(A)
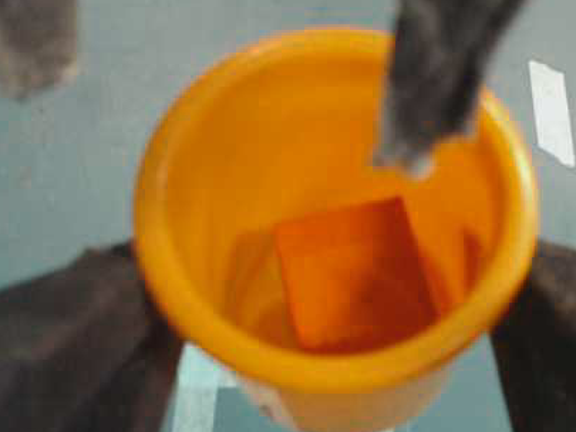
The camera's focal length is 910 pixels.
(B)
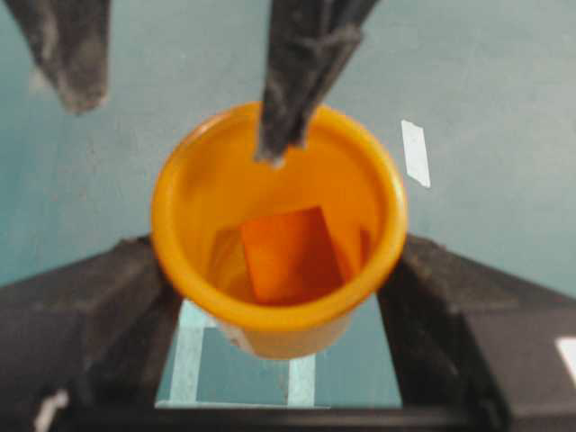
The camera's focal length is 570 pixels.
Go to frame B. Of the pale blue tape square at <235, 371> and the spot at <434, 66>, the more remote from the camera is the spot at <434, 66>.
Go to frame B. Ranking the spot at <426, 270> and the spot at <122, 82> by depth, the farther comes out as the spot at <122, 82>.
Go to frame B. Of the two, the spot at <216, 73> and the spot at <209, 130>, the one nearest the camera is the spot at <209, 130>.
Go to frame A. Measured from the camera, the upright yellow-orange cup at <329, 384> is one hundred four millimetres away.
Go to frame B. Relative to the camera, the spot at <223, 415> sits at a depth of seventy-seven millimetres.
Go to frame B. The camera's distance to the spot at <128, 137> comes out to three hundred thirteen millimetres.
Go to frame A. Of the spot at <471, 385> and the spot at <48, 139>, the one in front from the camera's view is the spot at <471, 385>.
